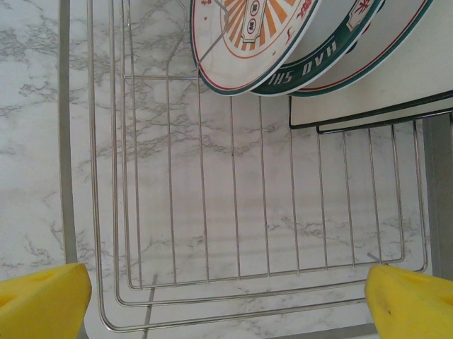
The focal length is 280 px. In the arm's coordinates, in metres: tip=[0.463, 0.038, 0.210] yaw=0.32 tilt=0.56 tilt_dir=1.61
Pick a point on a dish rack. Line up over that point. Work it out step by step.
Dish rack: pixel (170, 212)
Where the gripper would land: (195, 227)
Offset right in the image ≈ -0.026 m
Offset up in the image ≈ 0.015 m
Image right, in the arm's axes = (cos(yaw), sin(yaw)) = (cos(0.32), sin(0.32)) = (0.949, 0.315)
Image up, in the arm's axes = (-sin(yaw), cos(yaw)) = (-0.315, 0.949)
Move = offset right × image right + offset up × image up = -0.026 × (0.949, 0.315) + 0.015 × (-0.315, 0.949) = (-0.029, 0.006) m
Goal = tip + move = (0.463, 0.038) + (-0.029, 0.006) = (0.434, 0.044) m
Length of the move = √((-0.029)² + 0.006²) = 0.030 m
Already lined up (within 0.02 m)? 0.030 ≥ 0.02, so no
